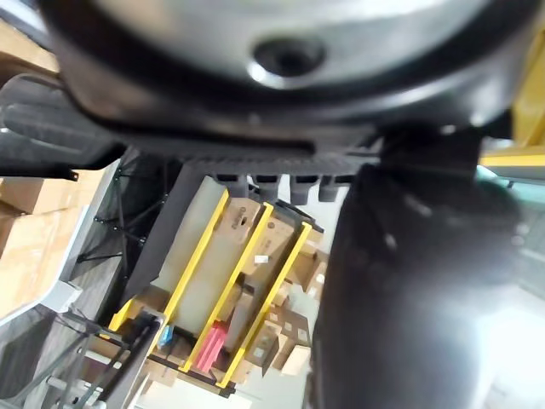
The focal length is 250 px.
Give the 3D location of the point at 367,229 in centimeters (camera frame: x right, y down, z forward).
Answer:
(1.6, 0.2, 5.0)

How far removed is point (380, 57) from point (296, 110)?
0.015 metres

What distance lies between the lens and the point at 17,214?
0.435m

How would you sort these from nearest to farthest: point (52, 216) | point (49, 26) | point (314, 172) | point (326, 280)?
point (49, 26) < point (326, 280) < point (314, 172) < point (52, 216)

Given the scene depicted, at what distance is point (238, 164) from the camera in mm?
66

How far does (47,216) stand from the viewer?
505 millimetres

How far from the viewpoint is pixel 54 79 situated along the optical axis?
338 millimetres

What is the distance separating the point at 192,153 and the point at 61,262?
781 millimetres

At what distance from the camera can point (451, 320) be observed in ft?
0.143

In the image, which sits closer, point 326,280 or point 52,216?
point 326,280

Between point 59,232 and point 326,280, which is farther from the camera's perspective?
point 59,232

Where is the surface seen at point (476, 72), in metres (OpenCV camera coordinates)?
(0.031, -0.024, 0.042)

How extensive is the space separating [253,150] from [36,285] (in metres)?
0.755

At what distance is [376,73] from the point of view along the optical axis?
4.3cm

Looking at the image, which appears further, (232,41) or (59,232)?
(59,232)

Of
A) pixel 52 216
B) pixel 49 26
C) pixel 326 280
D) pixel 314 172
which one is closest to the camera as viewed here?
pixel 49 26

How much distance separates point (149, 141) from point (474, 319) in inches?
2.74

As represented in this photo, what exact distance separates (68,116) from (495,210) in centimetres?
51.9

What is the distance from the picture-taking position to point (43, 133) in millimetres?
359

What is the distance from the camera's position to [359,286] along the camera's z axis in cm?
4.9

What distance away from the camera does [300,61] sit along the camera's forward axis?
42 millimetres

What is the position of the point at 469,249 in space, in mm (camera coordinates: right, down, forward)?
(31, 5, 43)

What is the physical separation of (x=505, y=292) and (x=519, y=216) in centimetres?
1.3
